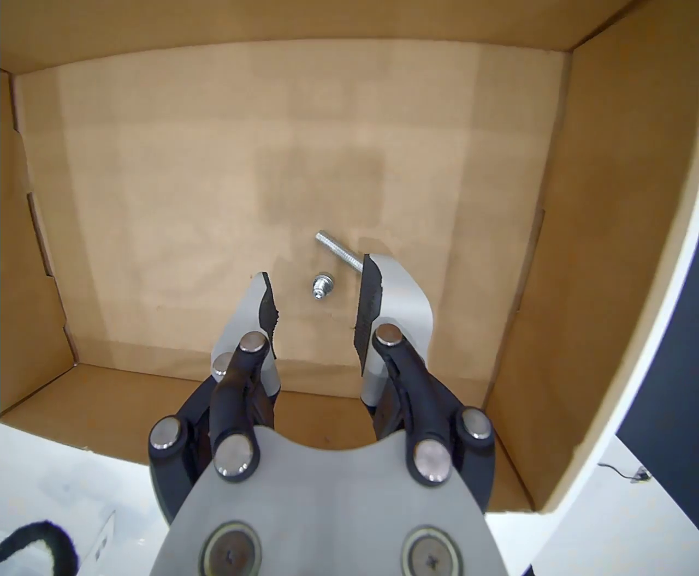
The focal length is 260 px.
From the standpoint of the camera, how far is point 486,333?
0.152m

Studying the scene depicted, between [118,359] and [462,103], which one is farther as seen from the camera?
[118,359]

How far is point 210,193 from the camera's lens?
0.147 meters

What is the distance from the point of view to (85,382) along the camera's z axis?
0.176 meters

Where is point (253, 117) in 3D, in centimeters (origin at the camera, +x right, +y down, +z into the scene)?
(-4.1, -8.3, 13.1)

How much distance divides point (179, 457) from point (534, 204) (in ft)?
0.574

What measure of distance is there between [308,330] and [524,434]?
13.1 cm

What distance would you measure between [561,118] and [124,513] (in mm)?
490

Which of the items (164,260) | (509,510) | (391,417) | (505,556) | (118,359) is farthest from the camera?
(505,556)

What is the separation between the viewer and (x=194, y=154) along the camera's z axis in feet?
0.462

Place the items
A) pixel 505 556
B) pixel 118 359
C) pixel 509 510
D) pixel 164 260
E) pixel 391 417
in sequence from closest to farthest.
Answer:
pixel 391 417 < pixel 509 510 < pixel 164 260 < pixel 118 359 < pixel 505 556

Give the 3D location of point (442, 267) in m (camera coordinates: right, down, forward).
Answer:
(0.059, -0.007, 0.144)

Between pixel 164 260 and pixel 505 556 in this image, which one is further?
pixel 505 556

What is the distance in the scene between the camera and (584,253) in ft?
0.332

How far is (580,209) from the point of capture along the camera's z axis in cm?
10.4

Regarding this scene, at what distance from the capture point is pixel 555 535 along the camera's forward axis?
21.2 centimetres

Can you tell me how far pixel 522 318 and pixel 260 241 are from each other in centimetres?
15.4

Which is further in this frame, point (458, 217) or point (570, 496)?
point (570, 496)

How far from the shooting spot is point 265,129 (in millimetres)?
132

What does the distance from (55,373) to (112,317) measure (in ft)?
0.198

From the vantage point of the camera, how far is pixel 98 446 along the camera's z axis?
133mm

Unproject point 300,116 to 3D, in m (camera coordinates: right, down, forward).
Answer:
(-0.017, -0.082, 0.128)

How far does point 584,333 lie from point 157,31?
233 mm
